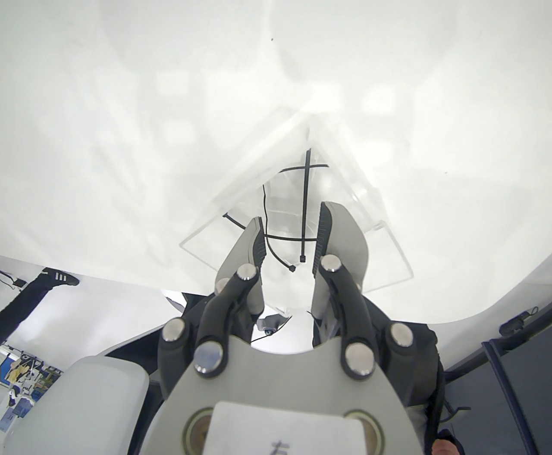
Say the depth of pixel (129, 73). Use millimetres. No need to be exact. 95
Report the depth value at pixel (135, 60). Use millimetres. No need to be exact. 92
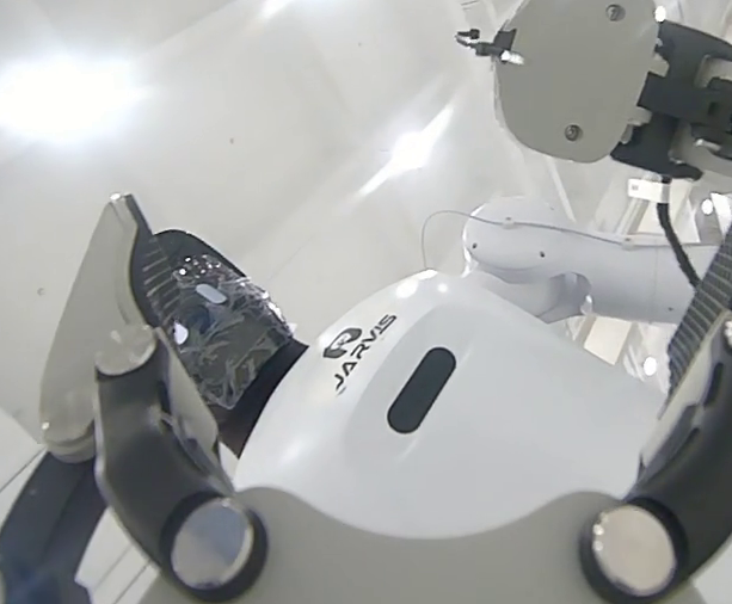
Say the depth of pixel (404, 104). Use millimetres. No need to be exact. 4127
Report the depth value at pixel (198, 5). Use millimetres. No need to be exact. 3232
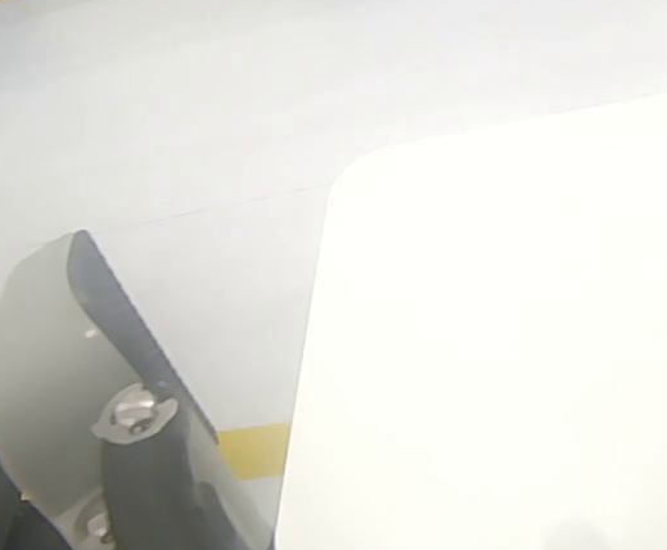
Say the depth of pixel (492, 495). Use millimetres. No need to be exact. 328
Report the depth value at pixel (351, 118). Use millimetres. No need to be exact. 1749
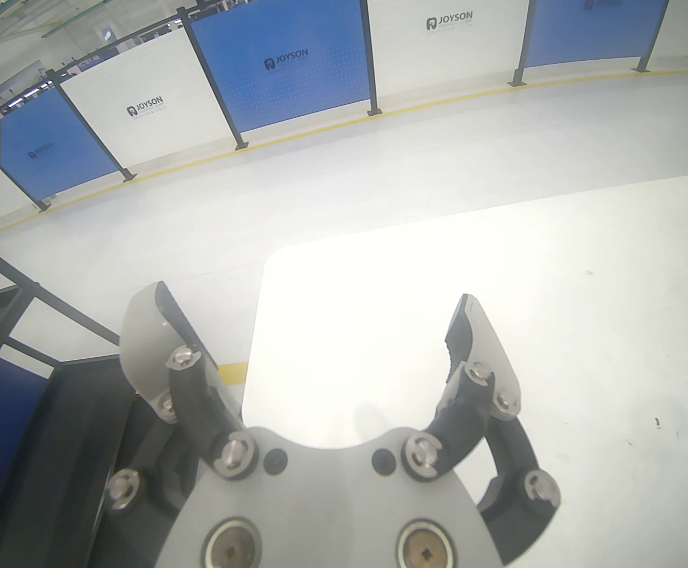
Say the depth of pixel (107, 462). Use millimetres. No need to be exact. 575
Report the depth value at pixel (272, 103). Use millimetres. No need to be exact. 2499
